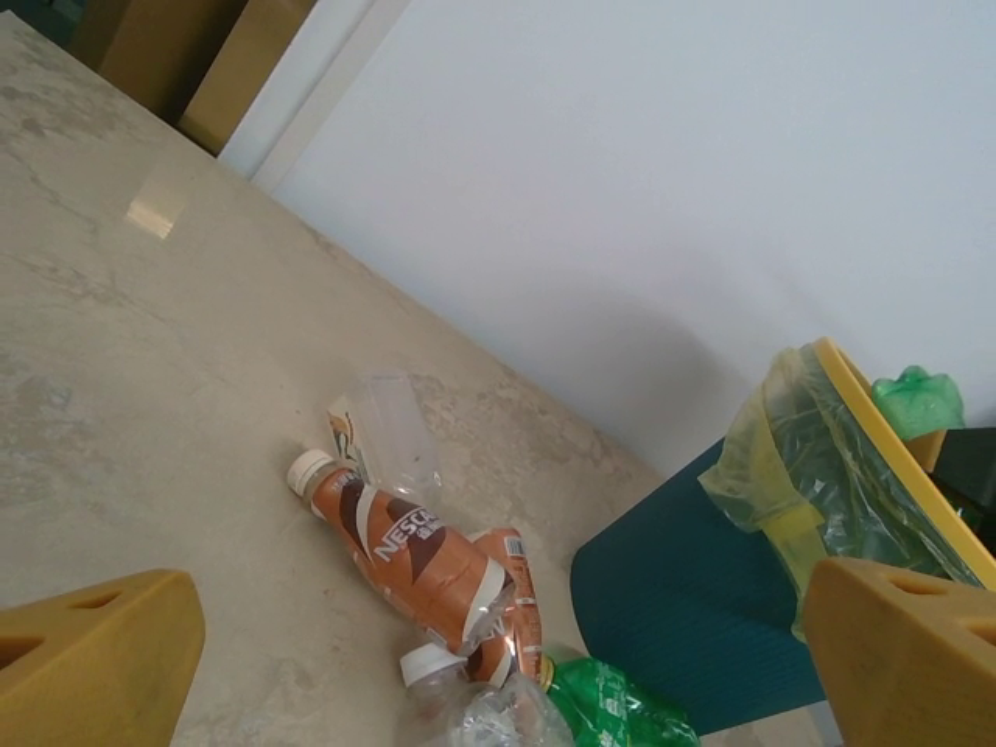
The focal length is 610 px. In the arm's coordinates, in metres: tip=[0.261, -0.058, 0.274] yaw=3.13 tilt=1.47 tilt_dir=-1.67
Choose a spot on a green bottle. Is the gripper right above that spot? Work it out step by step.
Green bottle: at (610, 711)
Spot straight below the gripper: below the image
Gap right in the image ≈ 0.319 m
Gap up in the image ≈ 0.172 m
Image right, in the arm's axes = (cos(yaw), sin(yaw)) = (cos(3.13), sin(3.13)) = (-1.000, 0.012)
Image up, in the arm's axes = (-sin(yaw), cos(yaw)) = (-0.012, -1.000)
Move = gap right × image right + gap up × image up = 0.319 × (-1.000, 0.012) + 0.172 × (-0.012, -1.000) = (-0.321, -0.168) m
Target = tip + move = (0.261, -0.058) + (-0.321, -0.168) = (-0.060, -0.226) m
Length of the move = √((-0.321)² + (-0.168)²) = 0.362 m
Lined up (within 0.02 m)? 0.362 ≥ 0.02, so no
